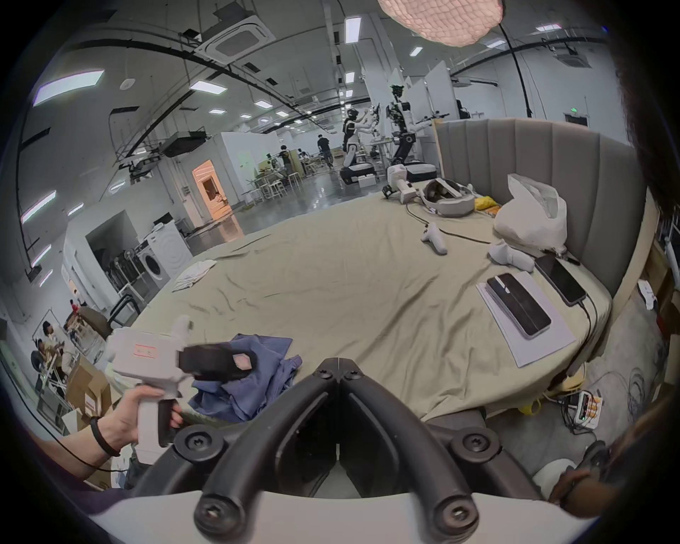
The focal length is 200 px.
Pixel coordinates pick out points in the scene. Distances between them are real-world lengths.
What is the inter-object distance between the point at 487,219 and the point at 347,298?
569 mm

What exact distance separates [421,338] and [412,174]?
2.594 meters

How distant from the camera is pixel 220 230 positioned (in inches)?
184.23

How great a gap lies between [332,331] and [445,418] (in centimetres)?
26.7

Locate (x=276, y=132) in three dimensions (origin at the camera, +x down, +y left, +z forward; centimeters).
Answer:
(-523.7, 237.9, 615.2)

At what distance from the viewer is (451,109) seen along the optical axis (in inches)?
70.90

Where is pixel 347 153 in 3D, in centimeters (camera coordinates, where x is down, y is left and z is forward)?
(-245.1, -16.3, 370.5)

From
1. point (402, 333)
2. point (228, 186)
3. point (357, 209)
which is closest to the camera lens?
point (402, 333)

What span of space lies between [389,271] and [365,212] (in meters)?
0.498

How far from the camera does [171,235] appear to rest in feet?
7.279

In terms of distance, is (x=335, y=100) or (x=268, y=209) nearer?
(x=268, y=209)

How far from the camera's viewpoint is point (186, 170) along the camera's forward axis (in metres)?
5.572

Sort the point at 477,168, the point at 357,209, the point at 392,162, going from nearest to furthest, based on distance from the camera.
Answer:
the point at 477,168 → the point at 357,209 → the point at 392,162

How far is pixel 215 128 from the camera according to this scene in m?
5.295

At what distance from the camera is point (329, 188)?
427.3 cm

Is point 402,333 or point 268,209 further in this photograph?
point 268,209

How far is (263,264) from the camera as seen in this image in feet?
2.496

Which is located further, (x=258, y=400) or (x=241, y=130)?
(x=241, y=130)

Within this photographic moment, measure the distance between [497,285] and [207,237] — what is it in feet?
19.619

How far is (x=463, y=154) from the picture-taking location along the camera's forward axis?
74.0 cm

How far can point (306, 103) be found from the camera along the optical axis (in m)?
5.753

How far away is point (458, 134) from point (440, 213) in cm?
47.9

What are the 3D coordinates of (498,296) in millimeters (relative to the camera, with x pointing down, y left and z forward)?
(48, -315, 320)
